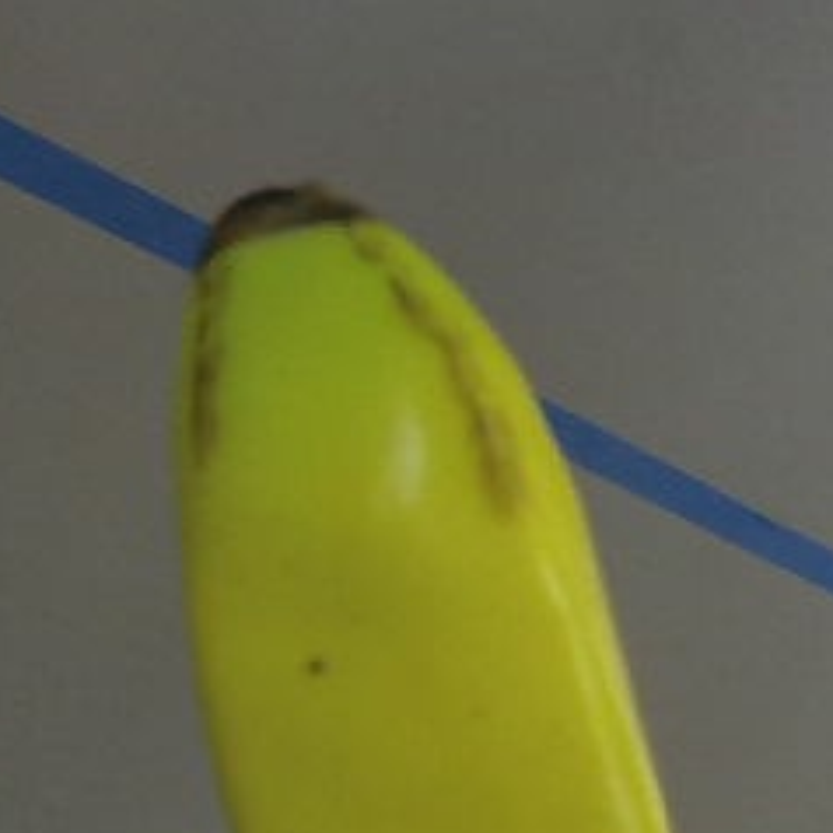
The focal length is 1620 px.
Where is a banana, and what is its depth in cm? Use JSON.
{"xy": [442, 792], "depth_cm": 12.1}
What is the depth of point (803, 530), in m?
0.418
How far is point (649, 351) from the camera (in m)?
0.377
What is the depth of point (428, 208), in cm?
33.6
